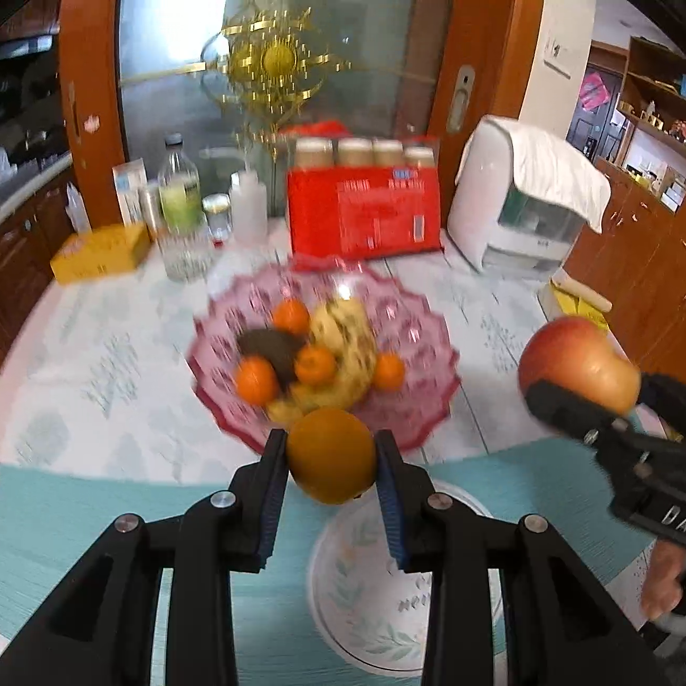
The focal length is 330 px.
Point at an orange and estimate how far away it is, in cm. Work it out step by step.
Position in the image: (255, 379)
Edge pixels: (252, 356), (260, 406)
Size in pixels = √((260 − 252)² + (406 − 356)²) = 51 px
Actual size ≈ 4.7 cm
Depth = focal length × actual size ÷ size in pixels = 330 × 4.7 ÷ 51 = 30.4 cm
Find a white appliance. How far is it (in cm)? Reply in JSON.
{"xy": [528, 191], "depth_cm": 37.4}
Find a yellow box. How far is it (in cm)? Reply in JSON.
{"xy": [106, 251], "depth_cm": 43.3}
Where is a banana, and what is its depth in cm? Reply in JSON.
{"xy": [341, 327], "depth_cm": 34.2}
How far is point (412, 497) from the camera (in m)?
0.078
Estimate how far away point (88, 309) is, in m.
0.408
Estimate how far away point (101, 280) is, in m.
0.452
